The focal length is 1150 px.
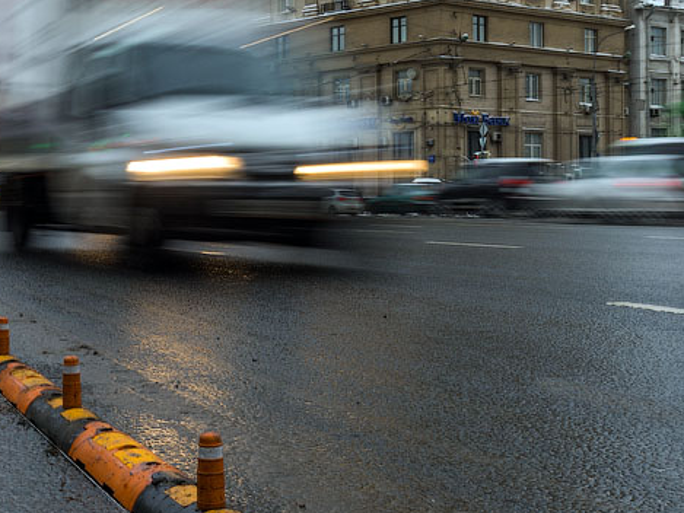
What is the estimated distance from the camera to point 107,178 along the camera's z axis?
433 inches

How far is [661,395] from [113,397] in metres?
2.28

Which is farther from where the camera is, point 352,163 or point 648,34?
point 648,34

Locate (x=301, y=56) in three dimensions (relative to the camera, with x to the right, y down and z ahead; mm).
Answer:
(-419, -1992, 11624)

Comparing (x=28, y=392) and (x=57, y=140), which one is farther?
(x=57, y=140)

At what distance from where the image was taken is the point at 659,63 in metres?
73.1

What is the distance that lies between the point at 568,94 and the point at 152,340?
55659mm

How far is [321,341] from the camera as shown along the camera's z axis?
644 cm

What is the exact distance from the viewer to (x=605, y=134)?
62265mm

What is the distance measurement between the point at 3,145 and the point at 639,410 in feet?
37.4

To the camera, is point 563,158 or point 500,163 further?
point 563,158

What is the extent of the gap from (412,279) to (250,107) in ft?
7.52

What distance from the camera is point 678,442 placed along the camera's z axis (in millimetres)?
4169

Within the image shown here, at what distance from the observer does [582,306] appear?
26.4 ft

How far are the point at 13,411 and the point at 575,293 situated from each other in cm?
529

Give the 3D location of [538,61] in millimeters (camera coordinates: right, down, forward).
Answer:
(9404, -9442, 58607)

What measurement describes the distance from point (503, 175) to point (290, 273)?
23.4m

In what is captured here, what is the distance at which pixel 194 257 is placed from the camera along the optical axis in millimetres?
12307

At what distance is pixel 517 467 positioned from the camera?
382 centimetres

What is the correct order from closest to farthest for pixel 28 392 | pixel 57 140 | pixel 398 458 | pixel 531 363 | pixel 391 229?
pixel 398 458 < pixel 28 392 < pixel 531 363 < pixel 57 140 < pixel 391 229

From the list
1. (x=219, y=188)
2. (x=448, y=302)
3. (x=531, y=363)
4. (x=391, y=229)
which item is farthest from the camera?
(x=391, y=229)

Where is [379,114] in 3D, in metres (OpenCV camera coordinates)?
(0.35, -1.38, 11.50)

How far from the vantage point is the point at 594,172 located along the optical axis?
26382 mm
